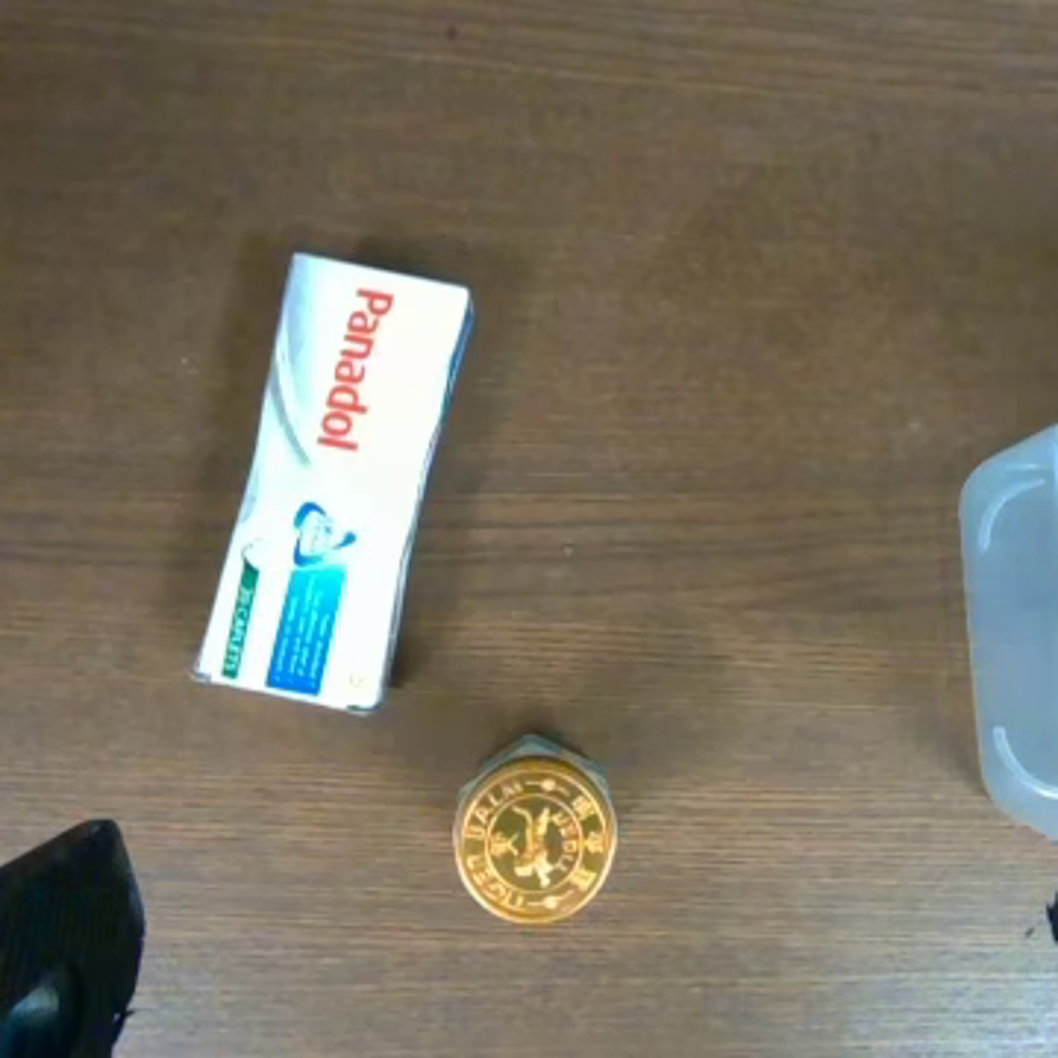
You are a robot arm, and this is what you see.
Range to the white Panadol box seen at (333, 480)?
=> approximately 25.8cm
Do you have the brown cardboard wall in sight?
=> no
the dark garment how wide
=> No dark garment in view, so I can't say.
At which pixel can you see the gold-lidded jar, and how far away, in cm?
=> (536, 839), 23.0cm
